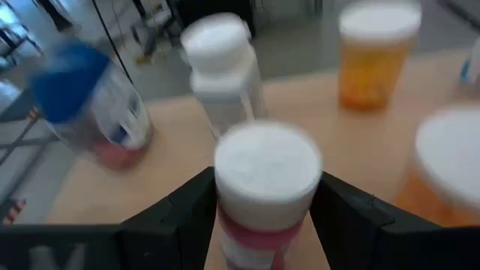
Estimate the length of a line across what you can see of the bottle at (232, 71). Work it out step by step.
Physical size ≈ 4.6 cm
Endpoints: (190, 83), (257, 64)
Size in pixels = sqrt((257 - 190)^2 + (83 - 64)^2) = 70 px
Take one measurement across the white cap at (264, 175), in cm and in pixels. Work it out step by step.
Physical size ≈ 3.5 cm
Endpoints: (216, 175), (320, 175)
Size in pixels = 320 - 216 = 104 px
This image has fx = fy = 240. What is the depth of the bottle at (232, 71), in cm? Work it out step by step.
Distance = focal length * physical size / size in pixels = 240 * 4.6 / 70 = 15.8 cm
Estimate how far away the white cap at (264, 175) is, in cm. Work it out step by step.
Distance = focal length * physical size / size in pixels = 240 * 3.5 / 104 = 8.1 cm
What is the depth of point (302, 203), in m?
0.08
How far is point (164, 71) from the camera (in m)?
2.28
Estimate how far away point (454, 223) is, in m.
0.09
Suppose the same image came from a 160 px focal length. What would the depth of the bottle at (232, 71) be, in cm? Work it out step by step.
Distance = focal length * physical size / size in pixels = 160 * 4.6 / 70 = 10.5 cm
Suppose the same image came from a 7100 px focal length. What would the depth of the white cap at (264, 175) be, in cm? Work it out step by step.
Distance = focal length * physical size / size in pixels = 7100 * 3.5 / 104 = 238.9 cm
